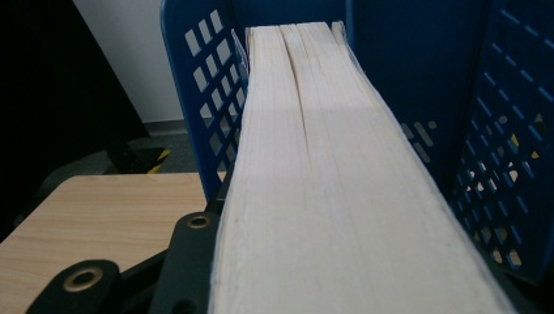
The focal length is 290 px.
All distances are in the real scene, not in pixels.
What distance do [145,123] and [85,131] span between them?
0.37 m

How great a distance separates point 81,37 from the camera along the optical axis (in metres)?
1.18

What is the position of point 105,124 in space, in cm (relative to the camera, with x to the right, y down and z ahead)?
(-83.0, -15.4, 137.0)

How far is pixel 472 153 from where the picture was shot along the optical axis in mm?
203

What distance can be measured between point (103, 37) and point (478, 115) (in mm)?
1670

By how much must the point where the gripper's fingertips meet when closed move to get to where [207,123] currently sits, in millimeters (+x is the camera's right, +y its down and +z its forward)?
(-52, -27, 64)

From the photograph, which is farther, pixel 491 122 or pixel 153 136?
pixel 153 136

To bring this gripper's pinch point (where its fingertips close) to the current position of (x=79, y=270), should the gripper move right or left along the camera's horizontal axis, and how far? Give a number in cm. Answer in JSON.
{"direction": "left", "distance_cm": 5.2}

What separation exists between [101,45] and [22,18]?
373mm

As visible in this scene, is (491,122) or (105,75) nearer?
(491,122)

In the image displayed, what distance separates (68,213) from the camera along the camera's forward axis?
0.46m

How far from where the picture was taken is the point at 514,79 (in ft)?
0.48

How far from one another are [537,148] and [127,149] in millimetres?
1631

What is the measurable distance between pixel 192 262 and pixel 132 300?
2.0 centimetres

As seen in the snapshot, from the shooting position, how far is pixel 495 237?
177 mm

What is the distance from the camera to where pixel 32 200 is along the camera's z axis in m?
1.42

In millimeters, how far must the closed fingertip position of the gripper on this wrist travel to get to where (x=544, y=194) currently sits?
115

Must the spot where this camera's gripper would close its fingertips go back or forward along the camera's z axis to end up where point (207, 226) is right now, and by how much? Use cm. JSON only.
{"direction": "back", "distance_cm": 4.0}

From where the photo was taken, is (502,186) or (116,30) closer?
(502,186)

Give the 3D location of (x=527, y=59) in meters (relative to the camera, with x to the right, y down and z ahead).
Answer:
(0.120, -0.047, 0.135)

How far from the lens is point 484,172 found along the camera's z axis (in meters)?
0.19

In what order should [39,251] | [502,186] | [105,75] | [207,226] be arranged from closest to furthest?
[207,226] → [502,186] → [39,251] → [105,75]

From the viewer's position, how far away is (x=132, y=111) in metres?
1.46

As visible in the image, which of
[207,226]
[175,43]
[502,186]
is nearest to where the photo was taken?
[207,226]

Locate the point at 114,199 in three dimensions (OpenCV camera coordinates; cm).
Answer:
(-26.6, 7.0, 46.4)

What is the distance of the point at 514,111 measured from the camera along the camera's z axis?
0.15 meters

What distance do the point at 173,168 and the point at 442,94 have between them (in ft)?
4.72
